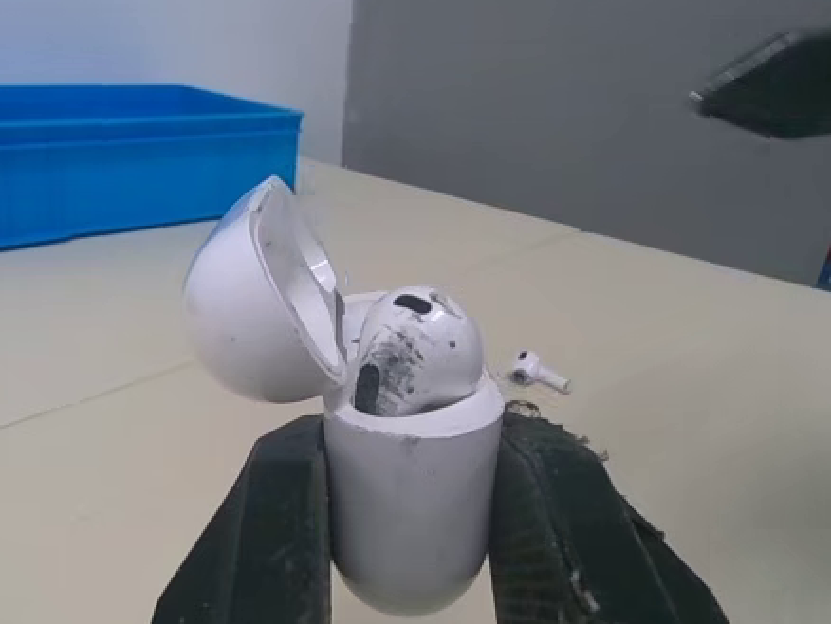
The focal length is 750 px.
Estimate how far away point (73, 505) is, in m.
0.261
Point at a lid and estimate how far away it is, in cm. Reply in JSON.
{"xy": [262, 300], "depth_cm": 7.5}
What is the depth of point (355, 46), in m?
0.969
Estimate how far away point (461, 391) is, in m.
0.081
